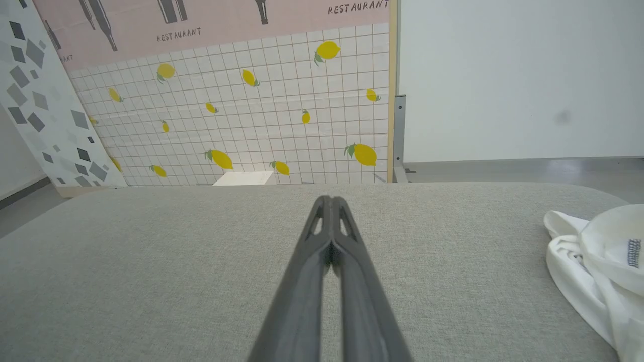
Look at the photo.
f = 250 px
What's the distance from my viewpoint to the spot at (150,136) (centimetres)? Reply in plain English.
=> It's 103.3 cm away.
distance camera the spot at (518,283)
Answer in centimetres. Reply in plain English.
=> Close to 22.1 cm.
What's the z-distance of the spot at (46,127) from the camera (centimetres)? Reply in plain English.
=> 110.4 cm or so.
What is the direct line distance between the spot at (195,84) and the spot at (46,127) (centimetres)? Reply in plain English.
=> My estimate is 88.5 cm.
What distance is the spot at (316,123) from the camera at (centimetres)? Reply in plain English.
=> I'd estimate 87.9 cm.
